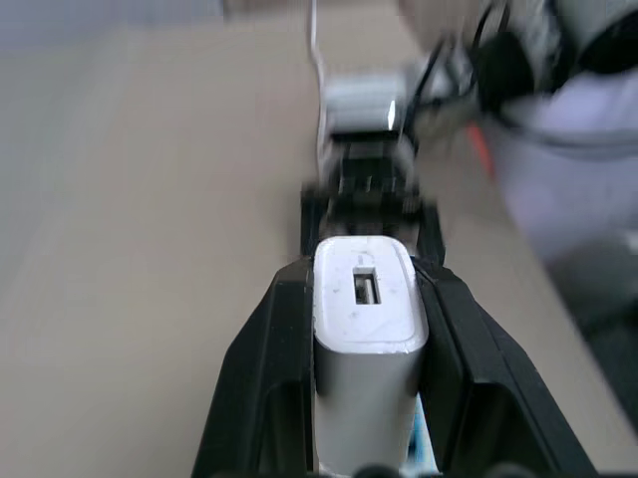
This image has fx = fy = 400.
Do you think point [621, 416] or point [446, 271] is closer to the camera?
point [446, 271]
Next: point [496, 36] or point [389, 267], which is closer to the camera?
point [389, 267]
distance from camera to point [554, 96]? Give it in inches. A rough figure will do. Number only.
12
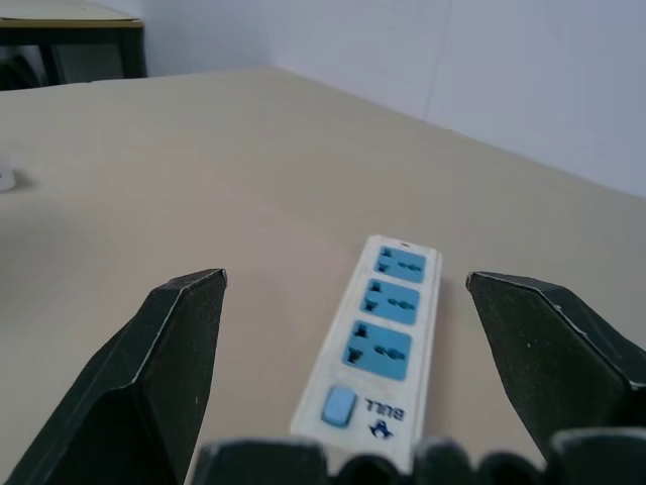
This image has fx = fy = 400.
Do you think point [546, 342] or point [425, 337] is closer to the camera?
point [546, 342]
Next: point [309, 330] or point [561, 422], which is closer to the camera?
point [561, 422]
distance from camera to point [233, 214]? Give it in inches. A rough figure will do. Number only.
14
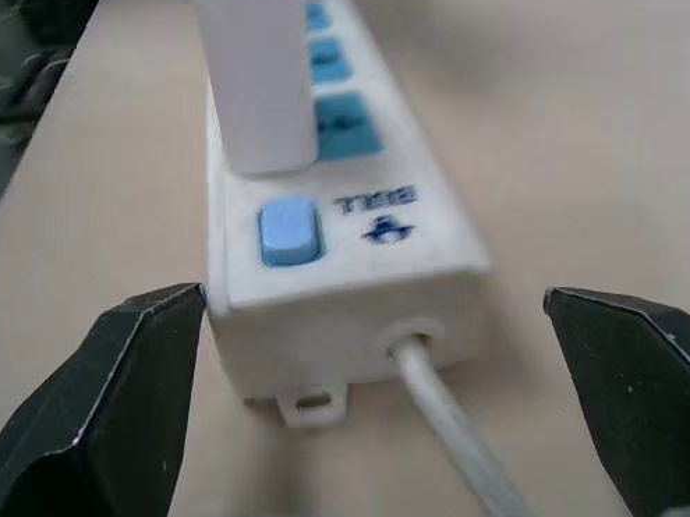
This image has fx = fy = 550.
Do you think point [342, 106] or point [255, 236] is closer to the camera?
point [255, 236]
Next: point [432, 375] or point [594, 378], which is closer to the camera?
point [594, 378]
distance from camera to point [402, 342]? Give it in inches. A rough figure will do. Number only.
4
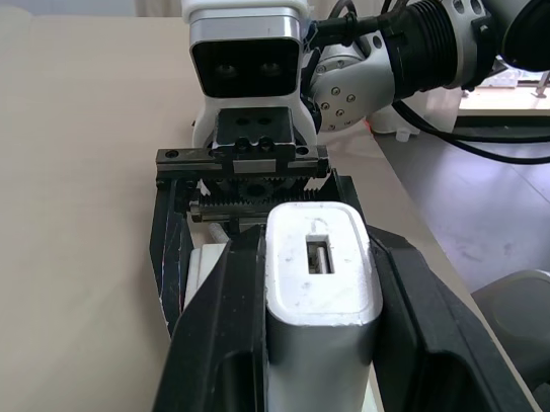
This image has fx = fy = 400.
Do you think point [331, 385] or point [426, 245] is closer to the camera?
point [331, 385]
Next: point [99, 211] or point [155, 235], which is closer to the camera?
point [155, 235]
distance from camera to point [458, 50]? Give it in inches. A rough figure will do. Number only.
10
